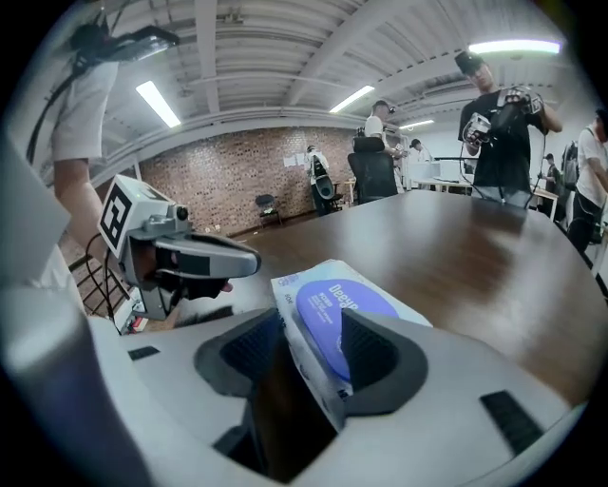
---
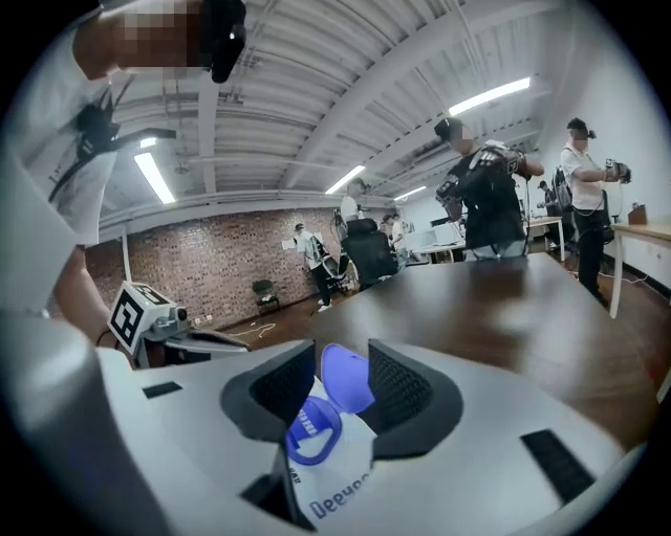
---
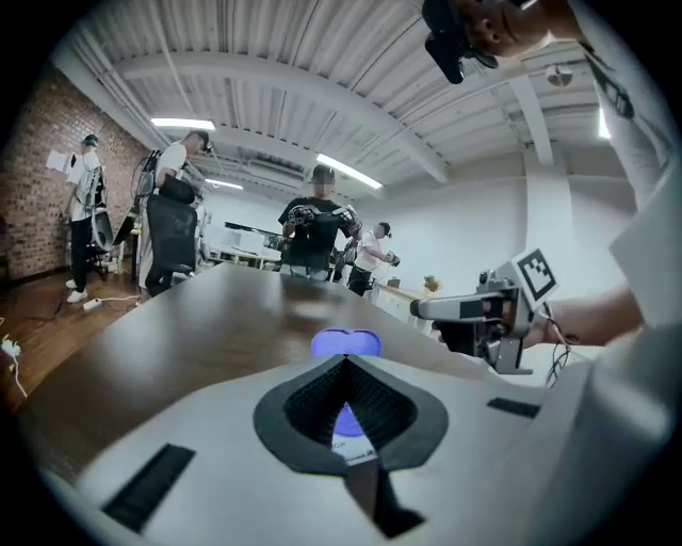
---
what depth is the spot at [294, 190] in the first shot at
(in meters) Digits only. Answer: 3.69
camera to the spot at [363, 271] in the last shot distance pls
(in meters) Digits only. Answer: 2.22
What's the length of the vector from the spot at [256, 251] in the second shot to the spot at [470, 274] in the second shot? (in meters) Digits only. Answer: 3.68
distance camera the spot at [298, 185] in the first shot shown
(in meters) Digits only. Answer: 3.70
